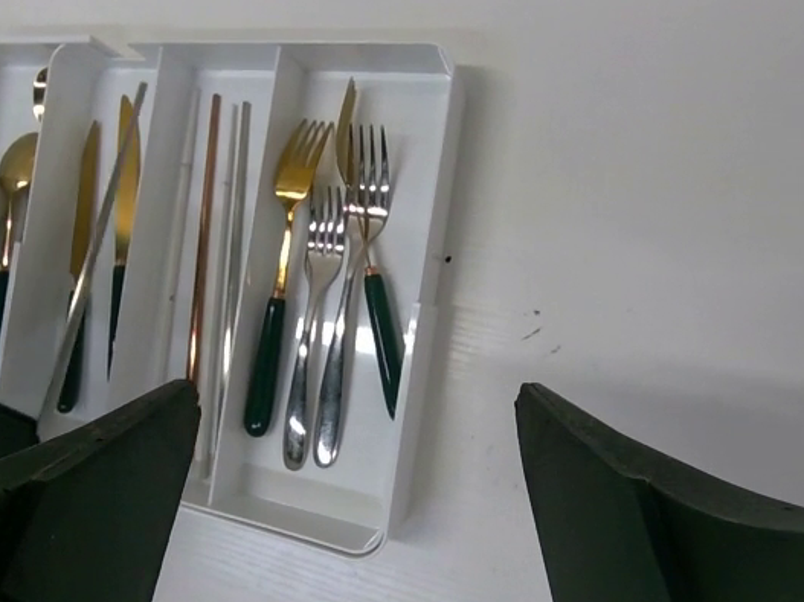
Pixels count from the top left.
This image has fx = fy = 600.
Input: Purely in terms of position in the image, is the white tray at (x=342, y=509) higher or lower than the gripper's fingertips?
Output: In the image, the white tray at (x=342, y=509) appears lower than the gripper's fingertips.
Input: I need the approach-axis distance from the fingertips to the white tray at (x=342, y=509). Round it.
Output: The white tray is 6 centimetres ahead.
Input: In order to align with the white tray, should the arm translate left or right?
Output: Going by the photo, left.
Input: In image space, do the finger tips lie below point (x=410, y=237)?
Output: Yes.
